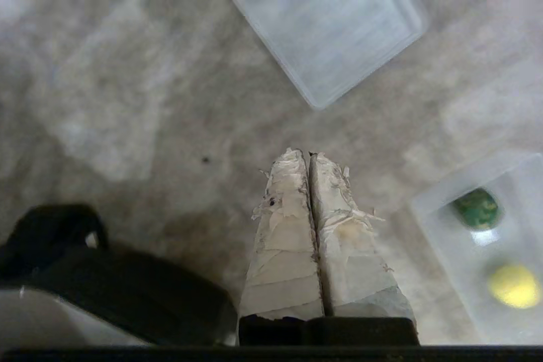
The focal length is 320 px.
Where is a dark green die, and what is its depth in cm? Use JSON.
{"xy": [476, 208], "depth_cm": 45.4}
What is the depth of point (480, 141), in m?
0.47
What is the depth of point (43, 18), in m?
0.44
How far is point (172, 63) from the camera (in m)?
0.45
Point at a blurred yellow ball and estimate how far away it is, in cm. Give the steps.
Pixel: (515, 286)
Endpoints: (502, 302), (531, 272)
Size in the image = √((531 − 502)² + (302 − 272)²) = 42 px
Real size ≈ 6.5 cm
Distance from the camera = focal length × real size / size in the image = 320 × 6.5 / 42 = 49.5 cm
